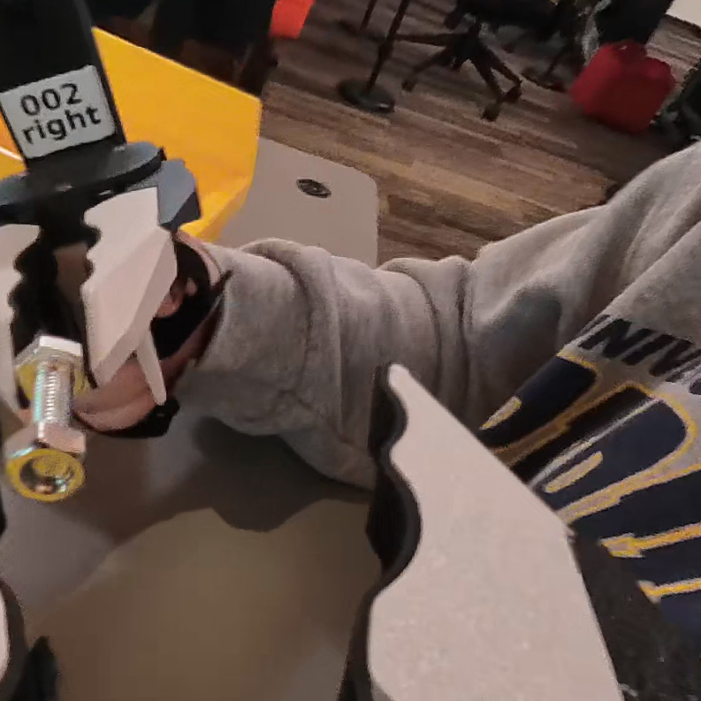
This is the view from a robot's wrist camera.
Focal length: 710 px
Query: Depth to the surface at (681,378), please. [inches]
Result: 13.1 in
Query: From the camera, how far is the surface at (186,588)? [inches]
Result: 12.6 in
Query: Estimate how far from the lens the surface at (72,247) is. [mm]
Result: 255 mm
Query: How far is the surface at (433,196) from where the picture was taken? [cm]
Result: 262.7 cm
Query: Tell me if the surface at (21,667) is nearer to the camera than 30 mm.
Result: No
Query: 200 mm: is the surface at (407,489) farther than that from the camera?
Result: No
